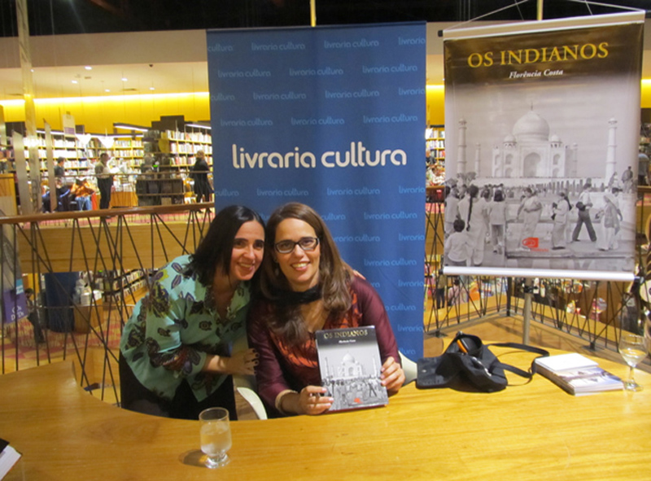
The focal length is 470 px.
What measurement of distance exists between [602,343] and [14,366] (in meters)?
6.53

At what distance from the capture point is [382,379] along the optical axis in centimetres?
159

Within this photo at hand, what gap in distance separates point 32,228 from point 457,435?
305cm

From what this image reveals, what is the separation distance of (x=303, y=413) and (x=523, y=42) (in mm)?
2008

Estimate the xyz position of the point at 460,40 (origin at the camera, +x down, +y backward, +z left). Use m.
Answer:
(-1.01, -2.36, -0.68)

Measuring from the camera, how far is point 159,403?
80.0 inches

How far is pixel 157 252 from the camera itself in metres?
7.01

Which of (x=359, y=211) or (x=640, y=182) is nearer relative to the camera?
(x=359, y=211)

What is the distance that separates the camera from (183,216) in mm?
8195

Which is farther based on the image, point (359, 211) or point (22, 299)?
point (22, 299)

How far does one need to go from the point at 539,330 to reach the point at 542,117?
3.00 meters

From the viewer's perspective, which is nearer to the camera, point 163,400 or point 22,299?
point 163,400

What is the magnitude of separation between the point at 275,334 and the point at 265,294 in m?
0.17

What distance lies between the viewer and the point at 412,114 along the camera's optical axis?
7.20 ft

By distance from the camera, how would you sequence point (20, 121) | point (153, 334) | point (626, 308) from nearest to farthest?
point (153, 334), point (626, 308), point (20, 121)

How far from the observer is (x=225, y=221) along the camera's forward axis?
184 cm

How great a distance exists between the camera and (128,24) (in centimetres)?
912

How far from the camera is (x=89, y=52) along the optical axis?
9.30 meters

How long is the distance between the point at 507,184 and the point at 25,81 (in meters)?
7.14

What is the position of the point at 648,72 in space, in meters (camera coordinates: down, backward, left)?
(-4.09, -11.36, -7.86)

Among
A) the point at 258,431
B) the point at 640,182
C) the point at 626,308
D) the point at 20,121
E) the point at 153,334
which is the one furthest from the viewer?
the point at 20,121

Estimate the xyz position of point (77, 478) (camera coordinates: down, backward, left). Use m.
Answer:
(0.60, -1.18, 0.63)

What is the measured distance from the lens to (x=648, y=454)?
1.22m
